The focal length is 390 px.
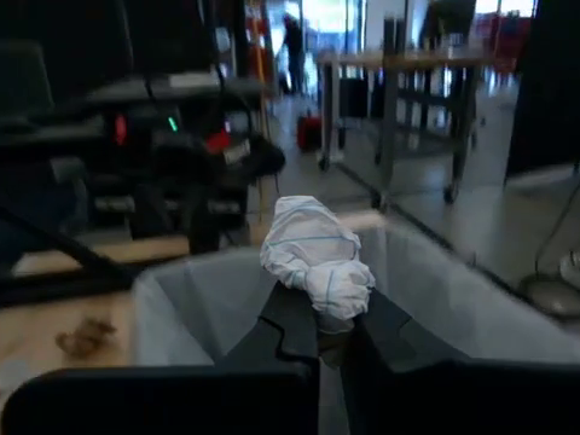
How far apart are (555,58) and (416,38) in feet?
3.75

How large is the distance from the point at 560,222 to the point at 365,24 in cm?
281.0

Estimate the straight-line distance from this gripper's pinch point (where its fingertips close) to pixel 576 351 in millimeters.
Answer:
135

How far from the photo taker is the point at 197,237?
641mm

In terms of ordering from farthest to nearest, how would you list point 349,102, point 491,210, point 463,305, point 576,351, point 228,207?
point 349,102 > point 491,210 > point 228,207 > point 463,305 > point 576,351

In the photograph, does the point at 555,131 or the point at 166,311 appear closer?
the point at 166,311

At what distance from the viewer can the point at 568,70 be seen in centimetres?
252.4

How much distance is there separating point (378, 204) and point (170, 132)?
2351mm

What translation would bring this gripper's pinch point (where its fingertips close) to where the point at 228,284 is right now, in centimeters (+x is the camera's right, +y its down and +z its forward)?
(-4.9, 2.5, 14.8)

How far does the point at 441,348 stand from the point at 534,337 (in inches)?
6.03

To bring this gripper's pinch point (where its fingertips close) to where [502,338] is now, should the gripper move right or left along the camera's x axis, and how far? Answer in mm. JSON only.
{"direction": "right", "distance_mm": 97}

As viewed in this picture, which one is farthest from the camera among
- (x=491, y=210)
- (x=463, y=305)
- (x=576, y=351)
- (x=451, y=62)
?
(x=491, y=210)

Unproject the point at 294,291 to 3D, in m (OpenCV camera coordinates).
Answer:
(0.001, 0.017, 0.089)

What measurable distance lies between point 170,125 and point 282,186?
2606 mm

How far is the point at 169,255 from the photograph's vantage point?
0.72 m

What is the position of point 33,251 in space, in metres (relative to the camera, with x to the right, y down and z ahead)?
(-0.505, 0.068, 0.755)

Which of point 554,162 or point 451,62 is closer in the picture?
point 451,62

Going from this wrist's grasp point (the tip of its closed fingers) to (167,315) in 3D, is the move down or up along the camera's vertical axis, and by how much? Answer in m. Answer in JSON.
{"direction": "down", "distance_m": 0.040}

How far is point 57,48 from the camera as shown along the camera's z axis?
2211 mm

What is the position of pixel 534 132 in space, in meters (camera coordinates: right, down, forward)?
(1.687, -0.588, 2.725)

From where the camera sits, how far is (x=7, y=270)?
2.218 ft

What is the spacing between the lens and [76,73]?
2.27 m

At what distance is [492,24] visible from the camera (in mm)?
3369

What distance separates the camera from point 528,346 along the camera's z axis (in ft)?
0.61

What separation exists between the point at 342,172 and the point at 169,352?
322.6cm

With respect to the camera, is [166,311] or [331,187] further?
[331,187]

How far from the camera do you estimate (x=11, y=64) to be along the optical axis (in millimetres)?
1465
